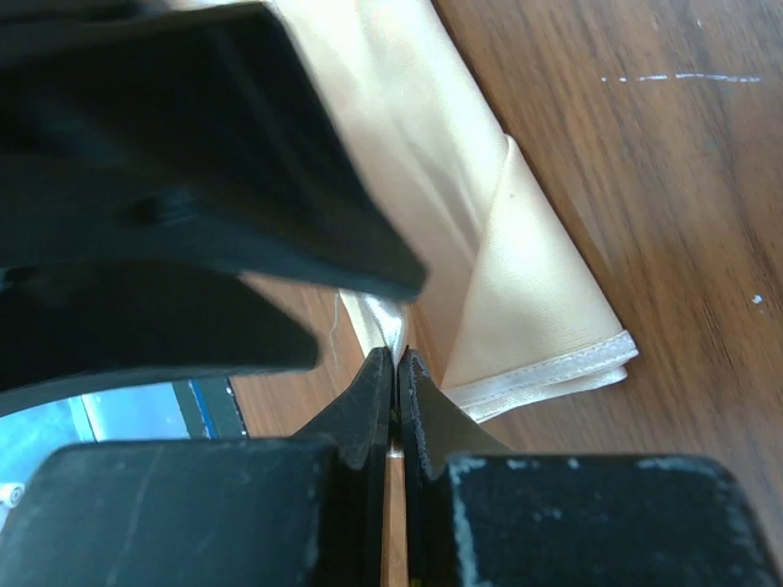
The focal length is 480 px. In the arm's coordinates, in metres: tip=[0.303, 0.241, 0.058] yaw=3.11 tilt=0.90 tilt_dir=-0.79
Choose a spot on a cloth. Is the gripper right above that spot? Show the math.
Cloth: pixel (538, 306)
Where the gripper would land: (470, 325)
Offset right in the image ≈ 0.025 m
Offset up in the image ≈ 0.013 m
Image right, in the arm's axes = (cos(yaw), sin(yaw)) = (cos(3.11), sin(3.11)) = (-1.000, 0.032)
Image up, in the arm's axes = (-sin(yaw), cos(yaw)) = (-0.032, -1.000)
Move = offset right × image right + offset up × image up = 0.025 × (-1.000, 0.032) + 0.013 × (-0.032, -1.000) = (-0.025, -0.012) m
Goal = tip + move = (0.303, 0.241) + (-0.025, -0.012) = (0.278, 0.229) m
Length of the move = √((-0.025)² + (-0.012)²) = 0.028 m
Lined up (within 0.02 m)? 0.028 ≥ 0.02, so no
